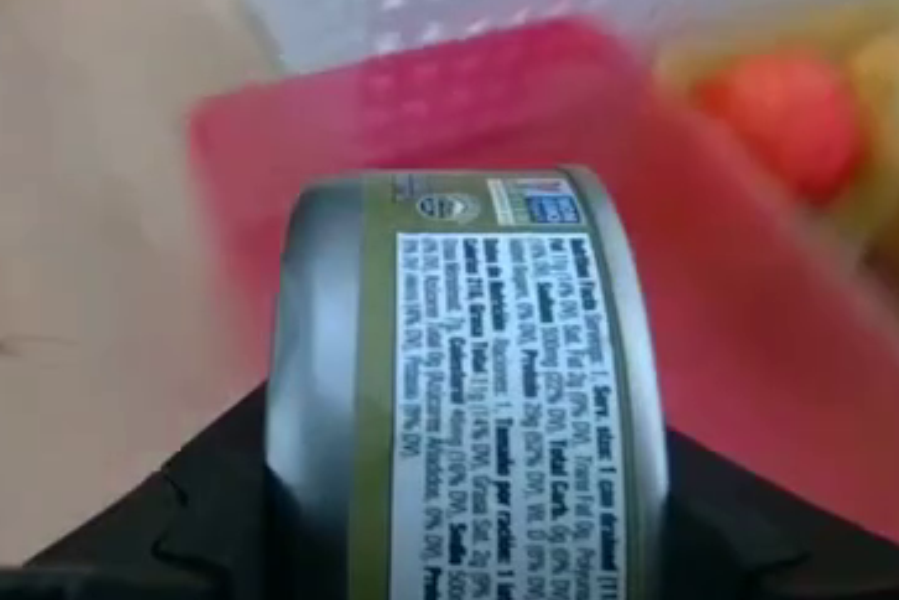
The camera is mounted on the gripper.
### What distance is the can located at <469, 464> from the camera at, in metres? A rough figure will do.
Roughly 0.07 m.

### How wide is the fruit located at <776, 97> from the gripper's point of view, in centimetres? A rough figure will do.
Roughly 6 cm.

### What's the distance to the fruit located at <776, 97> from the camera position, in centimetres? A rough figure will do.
Roughly 31 cm.

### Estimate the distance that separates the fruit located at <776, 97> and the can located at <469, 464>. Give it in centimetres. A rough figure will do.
Roughly 30 cm.

